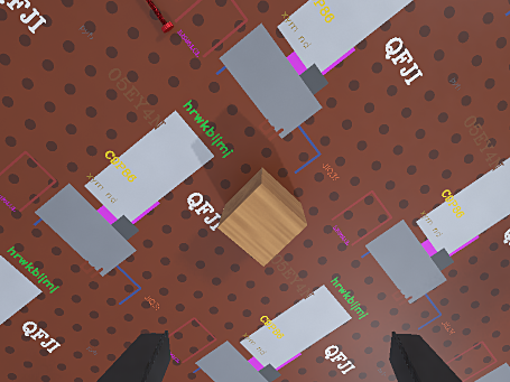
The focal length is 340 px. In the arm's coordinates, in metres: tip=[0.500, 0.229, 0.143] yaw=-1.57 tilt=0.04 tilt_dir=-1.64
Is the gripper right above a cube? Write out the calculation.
Cube: at (262, 217)
Going straight down, the gripper lands at: (273, 222)
Gap right in the picture ≈ -0.007 m
Gap up in the picture ≈ 0.002 m
Picture right, in the arm's axes = (cos(yaw), sin(yaw)) = (cos(-1.57), sin(-1.57)) = (0.001, -1.000)
Picture up, in the arm's axes = (-sin(yaw), cos(yaw)) = (1.000, 0.001)
Move = gap right × picture right + gap up × picture up = -0.007 × (0.001, -1.000) + 0.002 × (1.000, 0.001) = (0.002, 0.007) m
Target = tip + move = (0.500, 0.229) + (0.002, 0.007) = (0.502, 0.236) m
Distance to move = √(0.002² + 0.007²) = 0.007 m
Lined up (within 0.02 m)? 0.007 < 0.02, so yes
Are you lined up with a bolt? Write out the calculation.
Bolt: at (149, 1)
Going straight down, the gripper lands at: (273, 222)
Gap right in the picture ≈ -0.070 m
Gap up in the picture ≈ 0.122 m
Picture right, in the arm's axes = (cos(yaw), sin(yaw)) = (cos(-1.57), sin(-1.57)) = (0.001, -1.000)
Picture up, in the arm's axes = (-sin(yaw), cos(yaw)) = (1.000, 0.001)
Move = gap right × picture right + gap up × picture up = -0.070 × (0.001, -1.000) + 0.122 × (1.000, 0.001) = (0.122, 0.070) m
Target = tip + move = (0.500, 0.229) + (0.122, 0.070) = (0.622, 0.299) m
Distance to move = √(0.122² + 0.070²) = 0.141 m
Lined up (within 0.02 m)? 0.141 ≥ 0.02, so no
